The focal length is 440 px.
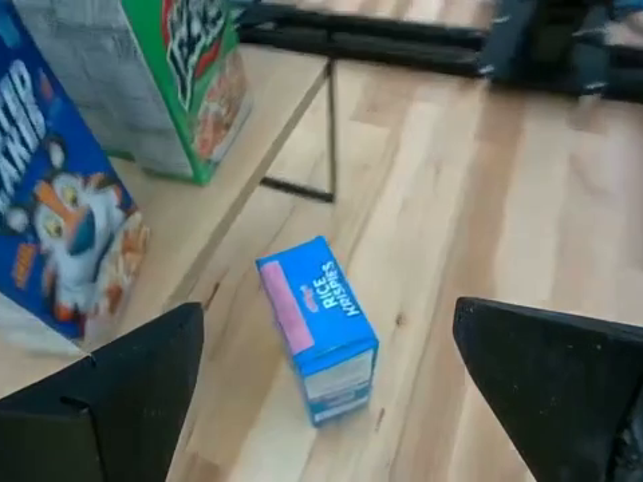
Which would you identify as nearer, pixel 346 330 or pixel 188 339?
pixel 188 339

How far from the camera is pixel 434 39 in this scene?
1.804 ft

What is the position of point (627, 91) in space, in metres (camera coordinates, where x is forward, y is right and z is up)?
(0.478, 0.319, 0.156)

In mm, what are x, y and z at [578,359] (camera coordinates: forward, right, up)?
(70, 40, -19)

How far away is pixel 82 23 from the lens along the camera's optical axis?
170mm

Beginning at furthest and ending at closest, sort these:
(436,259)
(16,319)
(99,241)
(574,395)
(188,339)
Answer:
(436,259) > (99,241) > (16,319) > (188,339) > (574,395)

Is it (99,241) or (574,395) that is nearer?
(574,395)

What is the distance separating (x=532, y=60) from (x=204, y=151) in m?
0.430

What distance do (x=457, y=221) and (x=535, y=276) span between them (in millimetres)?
78

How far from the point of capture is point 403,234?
398 mm

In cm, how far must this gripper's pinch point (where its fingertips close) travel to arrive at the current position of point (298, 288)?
12.0

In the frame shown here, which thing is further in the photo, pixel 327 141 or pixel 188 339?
pixel 327 141

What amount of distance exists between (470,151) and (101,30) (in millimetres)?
373

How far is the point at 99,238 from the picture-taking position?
0.172 m

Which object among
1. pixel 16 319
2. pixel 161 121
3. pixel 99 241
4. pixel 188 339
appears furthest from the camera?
pixel 161 121

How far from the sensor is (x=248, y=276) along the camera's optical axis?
0.378 metres

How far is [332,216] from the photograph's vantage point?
0.415 m

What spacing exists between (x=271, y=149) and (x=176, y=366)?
0.194 meters

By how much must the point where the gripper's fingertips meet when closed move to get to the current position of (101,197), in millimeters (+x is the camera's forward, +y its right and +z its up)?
(61, -92, 38)

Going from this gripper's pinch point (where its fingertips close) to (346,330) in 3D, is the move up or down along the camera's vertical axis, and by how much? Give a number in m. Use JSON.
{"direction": "down", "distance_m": 0.024}

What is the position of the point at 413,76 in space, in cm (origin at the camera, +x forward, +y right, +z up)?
(53.6, 11.0, 19.9)

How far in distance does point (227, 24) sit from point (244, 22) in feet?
1.324

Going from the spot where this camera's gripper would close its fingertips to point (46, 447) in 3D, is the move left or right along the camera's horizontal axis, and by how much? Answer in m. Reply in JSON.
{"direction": "left", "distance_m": 0.034}

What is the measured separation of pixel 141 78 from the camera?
0.182 m

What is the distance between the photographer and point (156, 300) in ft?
0.655

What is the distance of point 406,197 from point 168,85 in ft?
0.916

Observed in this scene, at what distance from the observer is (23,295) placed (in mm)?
139
